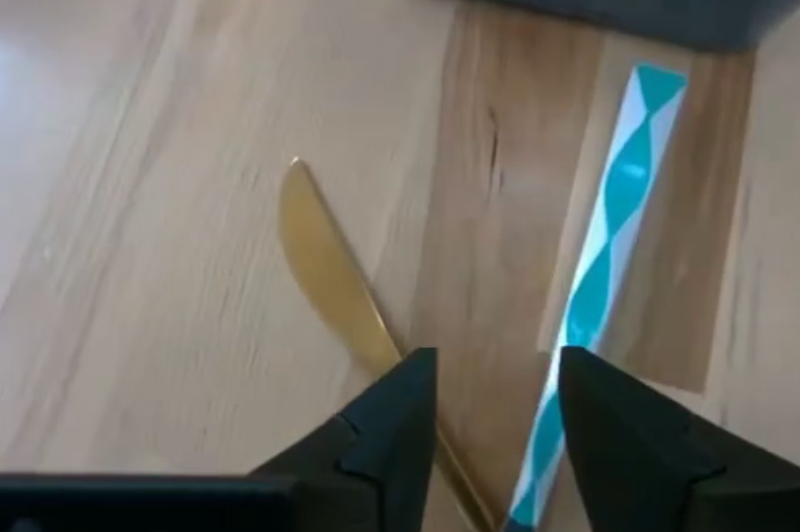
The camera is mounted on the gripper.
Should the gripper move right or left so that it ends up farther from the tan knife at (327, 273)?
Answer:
Right
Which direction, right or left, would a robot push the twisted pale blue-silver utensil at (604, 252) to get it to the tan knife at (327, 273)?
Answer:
Left
